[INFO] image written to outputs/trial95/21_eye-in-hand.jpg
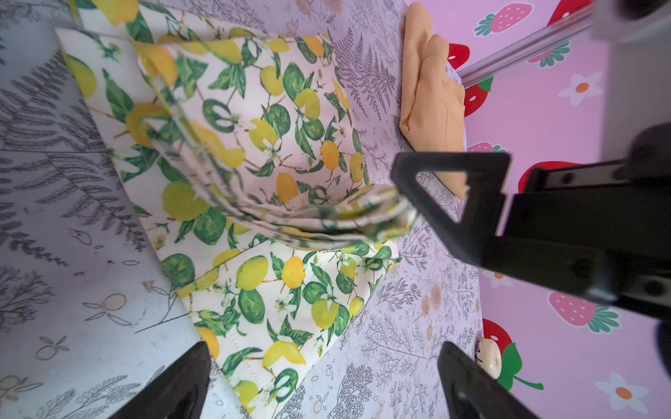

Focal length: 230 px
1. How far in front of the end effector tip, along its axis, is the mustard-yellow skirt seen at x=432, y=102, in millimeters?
315 mm
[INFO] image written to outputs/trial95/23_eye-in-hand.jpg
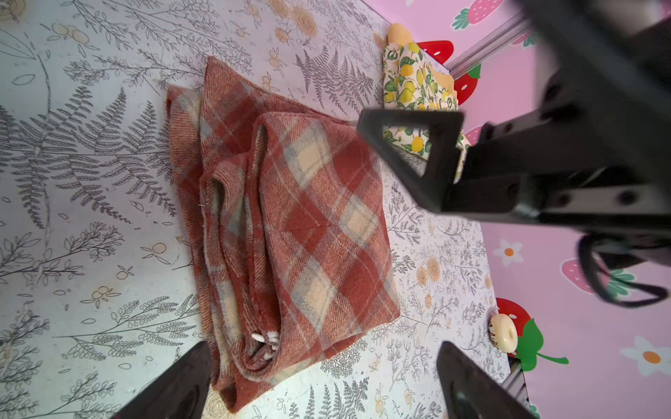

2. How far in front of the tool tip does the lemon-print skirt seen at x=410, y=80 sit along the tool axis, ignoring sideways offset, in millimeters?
364 mm
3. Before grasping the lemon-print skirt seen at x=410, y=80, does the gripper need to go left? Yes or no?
no
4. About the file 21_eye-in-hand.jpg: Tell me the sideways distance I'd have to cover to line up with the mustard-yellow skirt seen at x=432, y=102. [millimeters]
159 mm to the right
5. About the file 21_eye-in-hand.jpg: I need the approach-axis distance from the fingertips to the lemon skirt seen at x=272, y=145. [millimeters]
114 mm
